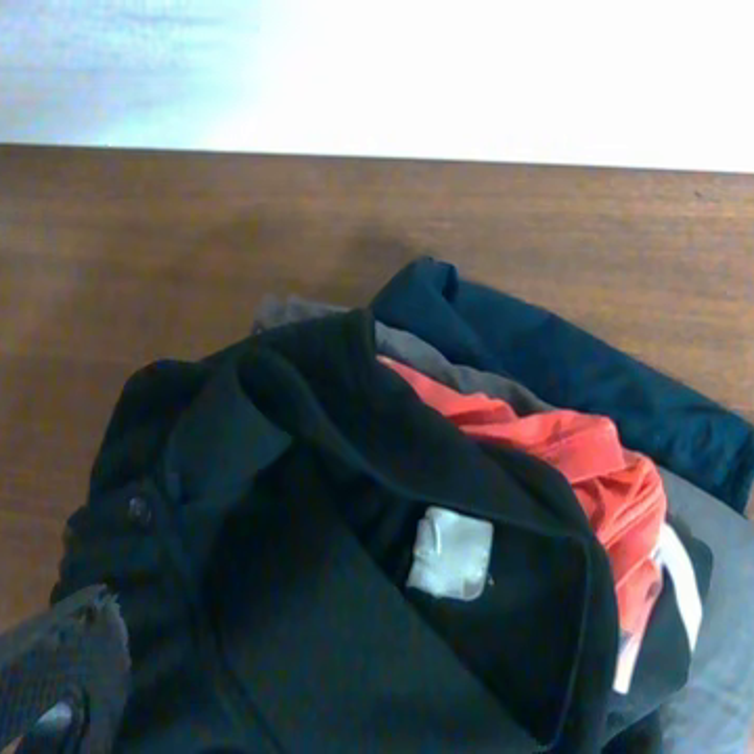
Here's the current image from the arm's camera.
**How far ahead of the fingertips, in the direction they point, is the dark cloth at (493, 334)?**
29.2 centimeters

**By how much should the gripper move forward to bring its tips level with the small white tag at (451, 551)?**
11.2 centimeters

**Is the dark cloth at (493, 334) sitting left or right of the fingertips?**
right

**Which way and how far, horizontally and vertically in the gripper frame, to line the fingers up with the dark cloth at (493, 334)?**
right 1.9 centimeters and down 7.7 centimeters

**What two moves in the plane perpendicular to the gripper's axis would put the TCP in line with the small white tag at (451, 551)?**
left 0.3 centimeters and down 8.3 centimeters

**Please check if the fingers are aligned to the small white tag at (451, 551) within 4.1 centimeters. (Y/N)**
N

